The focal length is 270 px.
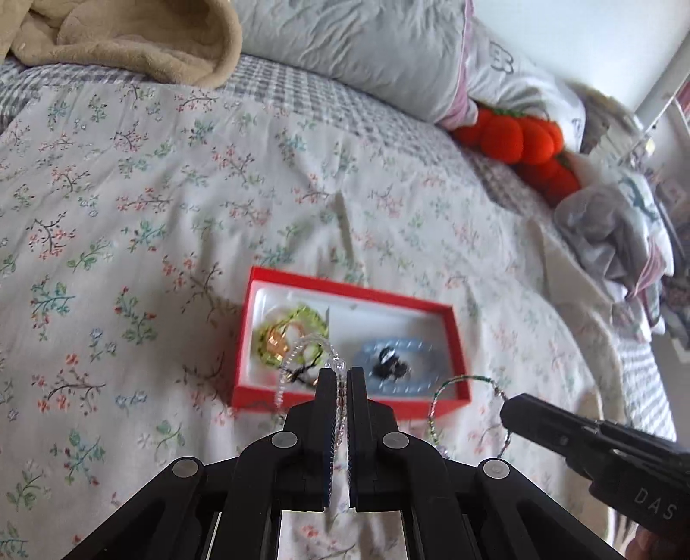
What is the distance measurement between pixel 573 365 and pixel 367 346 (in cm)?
38.9

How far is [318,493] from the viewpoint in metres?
0.062

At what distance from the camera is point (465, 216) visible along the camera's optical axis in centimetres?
50.7

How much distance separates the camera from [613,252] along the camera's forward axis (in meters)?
0.573

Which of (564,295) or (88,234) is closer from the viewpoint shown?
(88,234)

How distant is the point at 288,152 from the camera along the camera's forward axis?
1.299 feet

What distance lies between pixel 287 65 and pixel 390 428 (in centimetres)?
75.5

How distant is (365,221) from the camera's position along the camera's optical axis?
406mm

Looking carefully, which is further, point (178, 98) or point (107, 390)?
point (178, 98)

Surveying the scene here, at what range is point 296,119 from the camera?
0.405 meters

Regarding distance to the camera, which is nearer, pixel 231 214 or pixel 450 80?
pixel 231 214

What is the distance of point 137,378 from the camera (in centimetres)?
18.6

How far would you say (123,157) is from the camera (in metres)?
0.303

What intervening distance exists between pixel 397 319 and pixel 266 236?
15.6 cm

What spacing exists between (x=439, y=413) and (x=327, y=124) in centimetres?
41.9

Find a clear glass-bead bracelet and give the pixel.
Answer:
(302, 358)

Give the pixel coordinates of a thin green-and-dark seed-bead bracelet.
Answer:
(466, 414)

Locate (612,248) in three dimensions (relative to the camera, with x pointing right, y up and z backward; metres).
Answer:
(0.663, 0.103, -0.576)

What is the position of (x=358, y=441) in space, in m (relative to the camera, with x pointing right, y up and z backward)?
(0.003, -0.042, -0.080)
